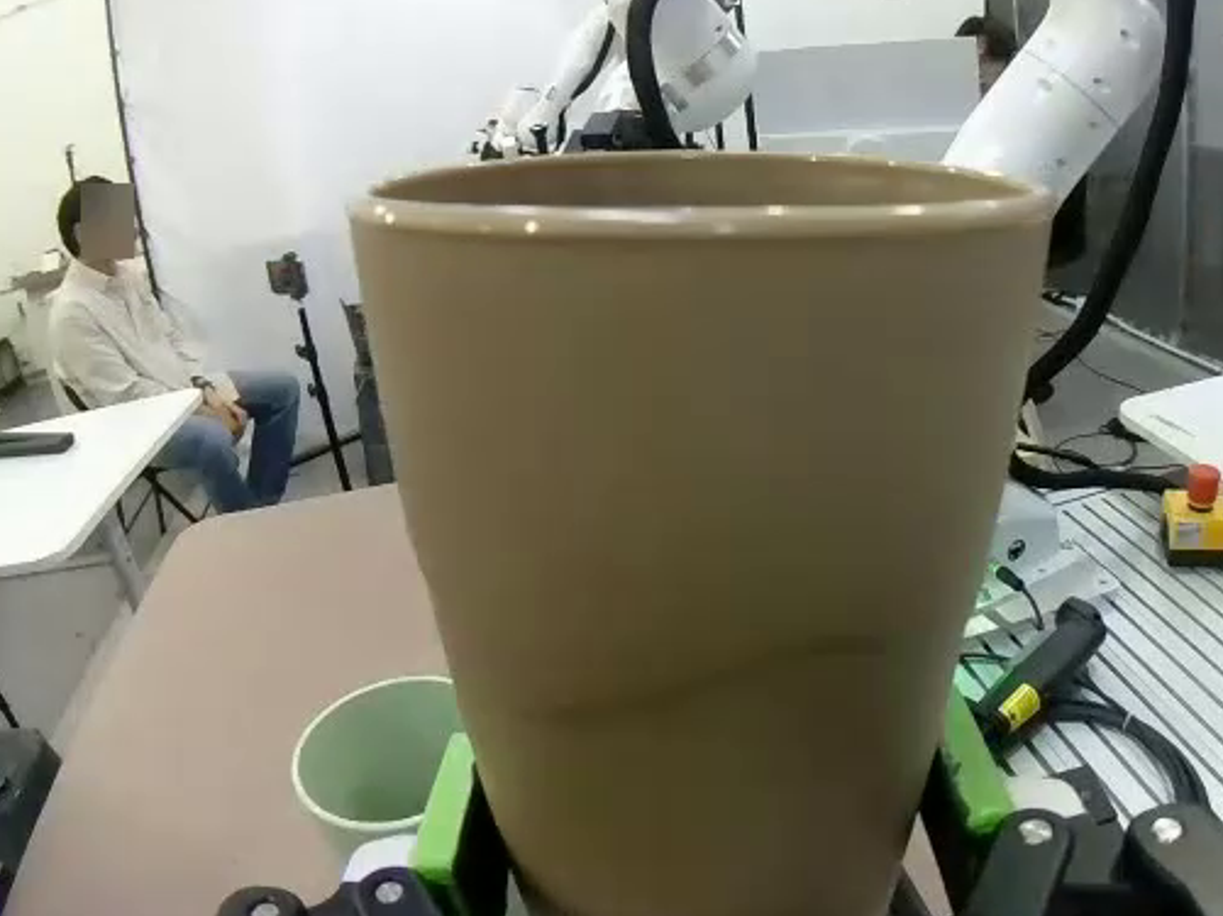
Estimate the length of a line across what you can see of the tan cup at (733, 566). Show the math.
Actual size ~ 5.6 cm
Endpoints: (421, 566), (982, 566)
Apparent size = 982 - 421 = 561 px
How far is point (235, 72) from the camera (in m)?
2.567
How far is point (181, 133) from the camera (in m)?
2.555
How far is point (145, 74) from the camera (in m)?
2.441
